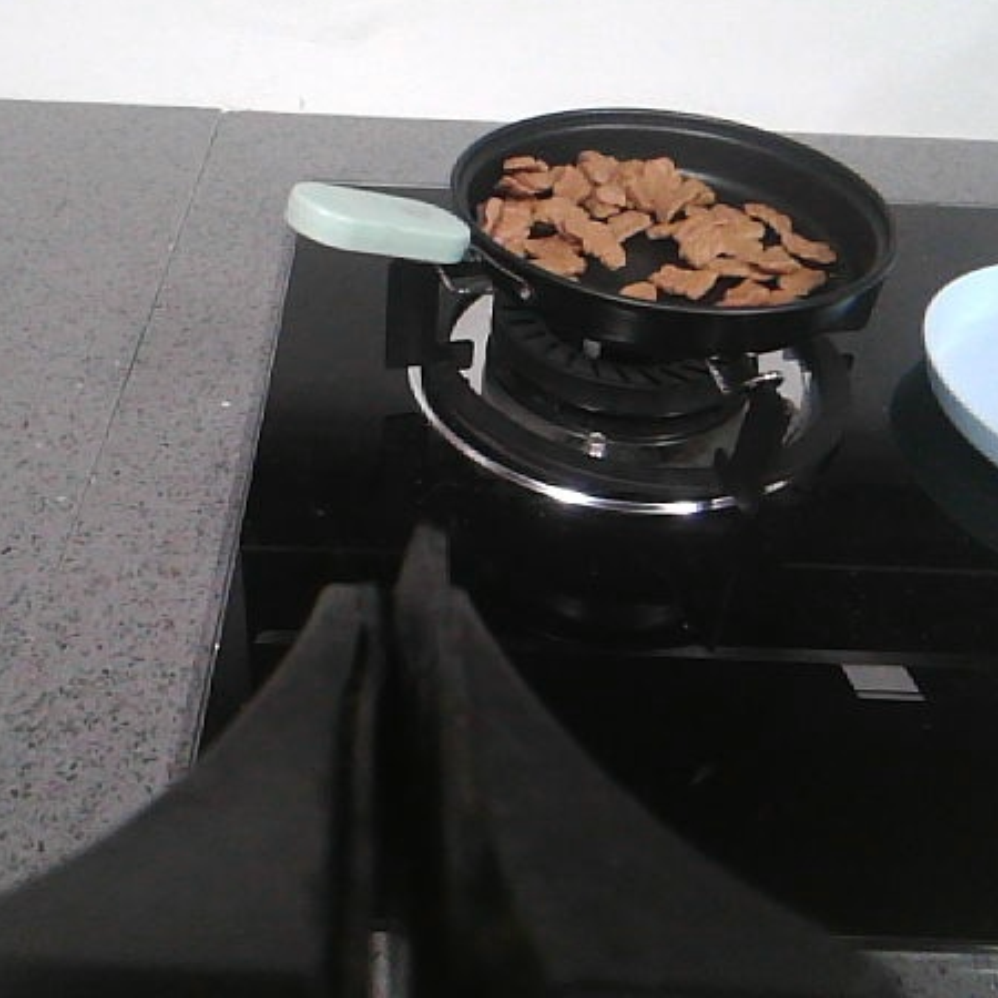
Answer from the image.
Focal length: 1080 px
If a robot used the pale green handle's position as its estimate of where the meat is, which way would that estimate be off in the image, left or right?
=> left
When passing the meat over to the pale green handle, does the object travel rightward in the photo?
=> no
